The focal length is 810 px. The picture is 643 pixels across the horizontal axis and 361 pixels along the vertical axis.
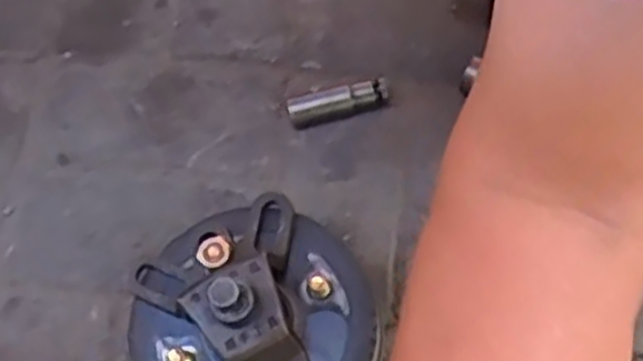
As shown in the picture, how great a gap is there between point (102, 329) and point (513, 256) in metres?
0.387

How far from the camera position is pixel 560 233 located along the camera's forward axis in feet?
0.988

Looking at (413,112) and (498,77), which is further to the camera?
(413,112)

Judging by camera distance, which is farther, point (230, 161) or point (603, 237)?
point (230, 161)

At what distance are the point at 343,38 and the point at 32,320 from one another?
32.4 centimetres

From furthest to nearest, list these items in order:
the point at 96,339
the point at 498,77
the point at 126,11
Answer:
the point at 126,11 > the point at 96,339 > the point at 498,77

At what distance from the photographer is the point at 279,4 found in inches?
26.58

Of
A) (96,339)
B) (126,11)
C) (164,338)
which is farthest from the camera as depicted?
(126,11)

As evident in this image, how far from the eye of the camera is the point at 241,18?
67.2 centimetres

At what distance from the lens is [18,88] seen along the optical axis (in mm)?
674

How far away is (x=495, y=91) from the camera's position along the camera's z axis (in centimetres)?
30.3

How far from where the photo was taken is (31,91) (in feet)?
2.207

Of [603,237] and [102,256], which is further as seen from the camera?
[102,256]

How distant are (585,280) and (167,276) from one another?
319 millimetres

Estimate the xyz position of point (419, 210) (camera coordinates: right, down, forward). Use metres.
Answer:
(0.075, 0.023, 0.609)

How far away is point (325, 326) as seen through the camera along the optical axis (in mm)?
527

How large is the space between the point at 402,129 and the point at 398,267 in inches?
4.27

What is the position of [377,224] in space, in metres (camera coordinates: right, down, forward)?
(0.042, 0.034, 0.607)

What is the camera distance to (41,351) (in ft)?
1.955

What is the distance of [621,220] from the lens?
303mm

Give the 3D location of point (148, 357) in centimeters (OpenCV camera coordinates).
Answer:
(-11.3, 11.6, 53.3)

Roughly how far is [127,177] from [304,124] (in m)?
0.143

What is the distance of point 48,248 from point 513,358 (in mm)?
425
